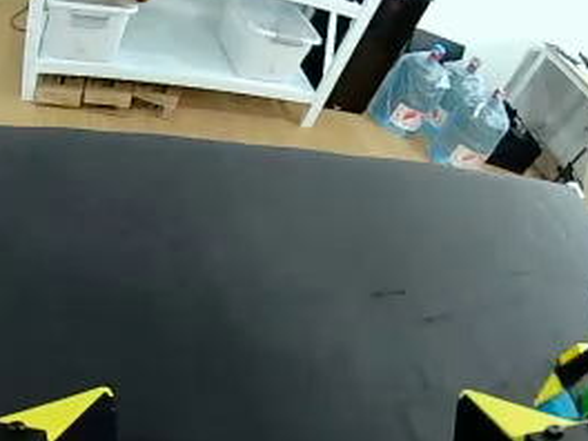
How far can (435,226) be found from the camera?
51.6cm

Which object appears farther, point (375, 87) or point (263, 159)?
point (375, 87)

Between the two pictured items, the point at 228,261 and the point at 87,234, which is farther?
the point at 228,261

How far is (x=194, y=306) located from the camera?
0.322 m

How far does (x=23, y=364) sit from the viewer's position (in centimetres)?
23.9

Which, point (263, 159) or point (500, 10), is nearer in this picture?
point (263, 159)

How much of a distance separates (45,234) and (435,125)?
7.115 feet

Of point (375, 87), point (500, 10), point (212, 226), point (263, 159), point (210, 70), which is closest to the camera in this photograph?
point (212, 226)

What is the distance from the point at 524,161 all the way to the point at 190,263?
2.519m

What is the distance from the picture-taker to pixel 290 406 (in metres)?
0.300

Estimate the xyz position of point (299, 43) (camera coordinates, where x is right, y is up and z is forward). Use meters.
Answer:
(0.022, 0.649, 1.635)

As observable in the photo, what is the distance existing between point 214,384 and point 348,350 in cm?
11.3

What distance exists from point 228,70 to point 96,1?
561mm

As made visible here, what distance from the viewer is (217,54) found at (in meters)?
1.701

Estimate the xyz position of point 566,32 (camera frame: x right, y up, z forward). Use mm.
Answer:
(1832, 1262, 2576)

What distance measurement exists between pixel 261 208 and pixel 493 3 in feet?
8.364

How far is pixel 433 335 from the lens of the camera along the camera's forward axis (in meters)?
0.401

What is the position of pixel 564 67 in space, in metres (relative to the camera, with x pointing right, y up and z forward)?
(1.681, 0.948, 2.452)

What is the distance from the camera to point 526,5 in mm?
2373

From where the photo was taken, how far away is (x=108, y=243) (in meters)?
0.324

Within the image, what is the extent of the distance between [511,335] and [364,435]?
22.9 centimetres

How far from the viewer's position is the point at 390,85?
211.7cm

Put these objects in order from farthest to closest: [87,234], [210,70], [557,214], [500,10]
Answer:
[500,10], [210,70], [557,214], [87,234]
